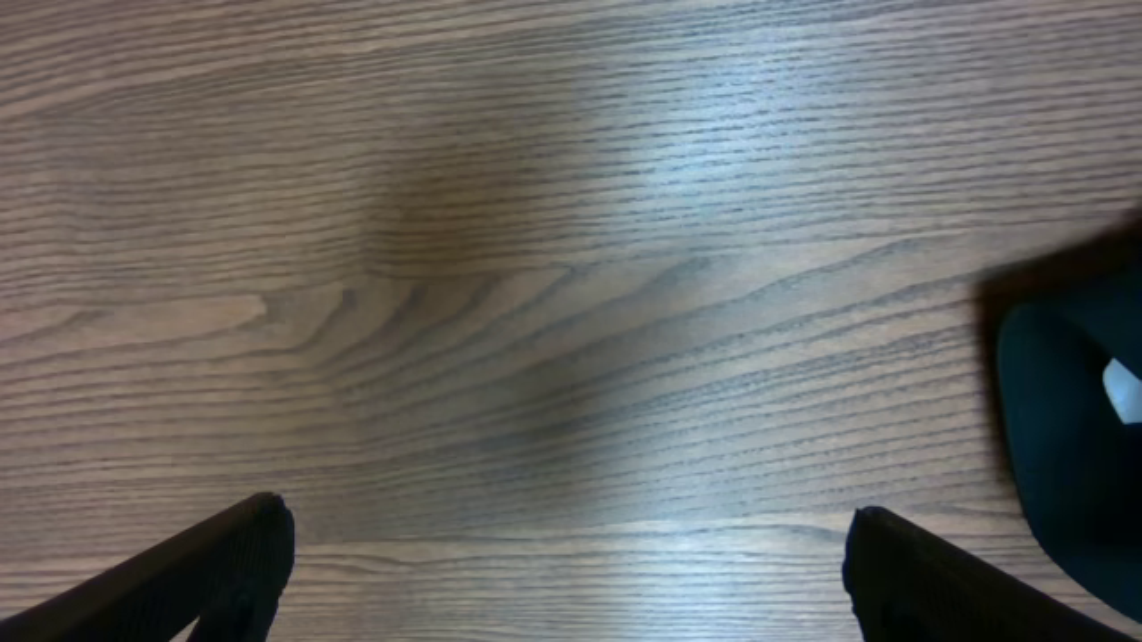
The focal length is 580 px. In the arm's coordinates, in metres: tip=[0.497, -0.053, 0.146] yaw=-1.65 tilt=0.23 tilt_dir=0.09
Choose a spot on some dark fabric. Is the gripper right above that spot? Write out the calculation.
Dark fabric: at (1073, 330)
Going straight down, the gripper lands at: (586, 321)
Gap right in the image: about 0.191 m
Gap up in the image: about 0.002 m
Image right, in the arm's axes = (cos(yaw), sin(yaw)) = (cos(-1.65), sin(-1.65)) = (-0.079, -0.997)
Image up, in the arm's axes = (-sin(yaw), cos(yaw)) = (0.997, -0.079)
Move = gap right * image right + gap up * image up = 0.191 * (-0.079, -0.997) + 0.002 * (0.997, -0.079) = (-0.013, -0.191) m
Target = tip + move = (0.497, -0.053) + (-0.013, -0.191) = (0.484, -0.244) m
Length of the move = sqrt((-0.013)^2 + (-0.191)^2) = 0.191 m
Lined up (within 0.02 m)? 0.191 >= 0.02, so no
